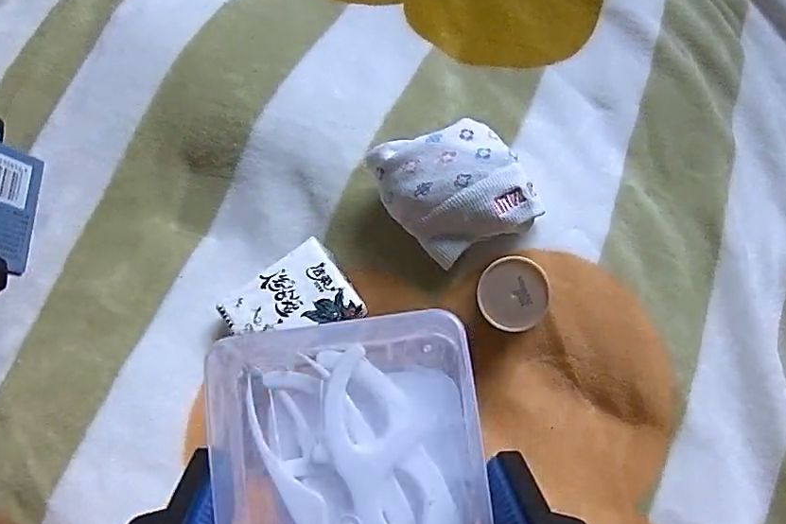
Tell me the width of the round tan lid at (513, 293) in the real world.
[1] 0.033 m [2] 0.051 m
[1] 0.033 m
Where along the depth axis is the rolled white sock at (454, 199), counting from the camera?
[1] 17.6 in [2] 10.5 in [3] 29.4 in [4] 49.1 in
[2] 10.5 in
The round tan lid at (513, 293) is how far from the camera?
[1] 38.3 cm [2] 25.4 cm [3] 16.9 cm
[2] 25.4 cm
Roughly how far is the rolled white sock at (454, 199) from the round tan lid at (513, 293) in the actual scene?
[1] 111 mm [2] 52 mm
[2] 52 mm
